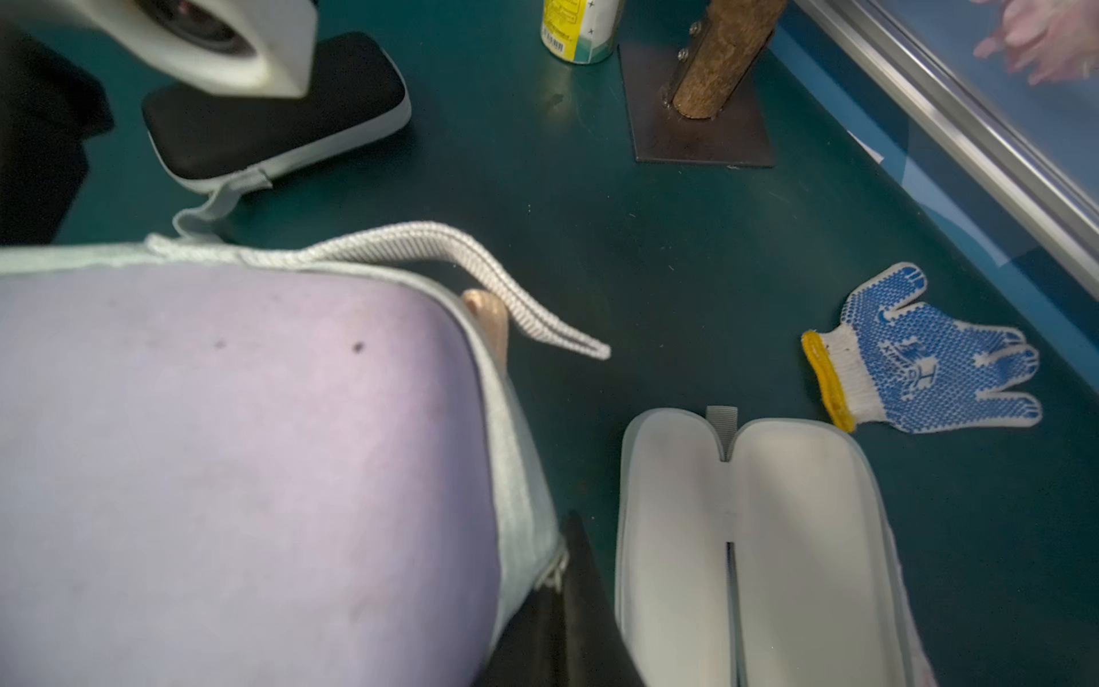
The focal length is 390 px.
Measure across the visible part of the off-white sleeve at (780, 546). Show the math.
Real span ≈ 15.1 cm
Endpoints: (617, 546), (896, 546)
Span in the image = 896 - 617 = 279 px
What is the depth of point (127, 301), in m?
0.071
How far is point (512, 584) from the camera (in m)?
0.065
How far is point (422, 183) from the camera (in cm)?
33.0
